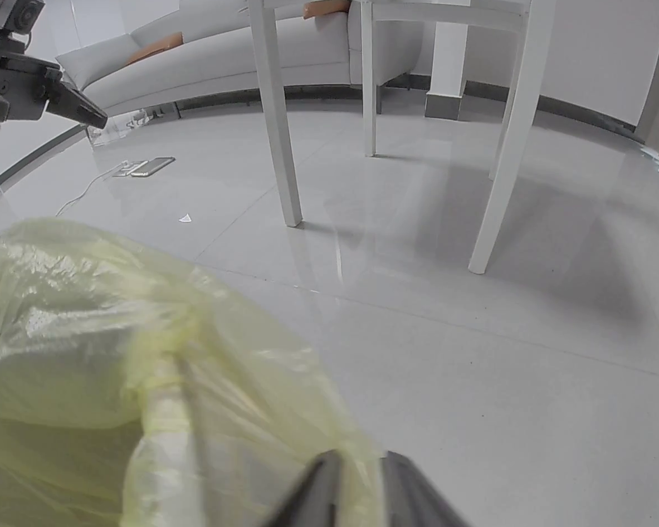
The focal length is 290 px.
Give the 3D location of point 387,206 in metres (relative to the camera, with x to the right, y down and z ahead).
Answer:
(0.113, -0.114, 0.565)

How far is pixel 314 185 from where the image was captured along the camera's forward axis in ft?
2.169

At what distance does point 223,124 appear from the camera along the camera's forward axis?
4.147 feet

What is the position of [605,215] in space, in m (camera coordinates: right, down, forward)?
(0.650, -0.140, 0.510)

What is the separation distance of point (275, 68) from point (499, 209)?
363mm

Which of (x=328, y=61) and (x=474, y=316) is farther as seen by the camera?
(x=328, y=61)

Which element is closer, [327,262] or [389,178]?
[327,262]

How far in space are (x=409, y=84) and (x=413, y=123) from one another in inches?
33.12

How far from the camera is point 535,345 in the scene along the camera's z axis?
0.297 m

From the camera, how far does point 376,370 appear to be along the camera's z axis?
0.995ft

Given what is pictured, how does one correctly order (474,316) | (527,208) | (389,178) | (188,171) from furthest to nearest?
(188,171)
(389,178)
(527,208)
(474,316)

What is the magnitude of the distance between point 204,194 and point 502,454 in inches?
30.47

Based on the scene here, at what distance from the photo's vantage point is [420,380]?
0.287 metres

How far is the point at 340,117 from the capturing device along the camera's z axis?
113.1cm

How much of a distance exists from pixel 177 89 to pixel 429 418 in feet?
6.014

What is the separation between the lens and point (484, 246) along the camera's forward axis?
371mm

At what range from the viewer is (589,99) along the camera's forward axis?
1.169m

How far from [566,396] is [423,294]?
0.731 feet

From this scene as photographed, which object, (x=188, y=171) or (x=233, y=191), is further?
(x=188, y=171)

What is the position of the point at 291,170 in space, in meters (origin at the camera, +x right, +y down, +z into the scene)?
(-0.064, -0.157, 0.481)

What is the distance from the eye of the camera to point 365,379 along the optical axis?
0.297 meters

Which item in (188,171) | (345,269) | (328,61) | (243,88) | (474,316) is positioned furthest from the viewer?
(243,88)

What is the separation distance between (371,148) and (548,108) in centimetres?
141.2
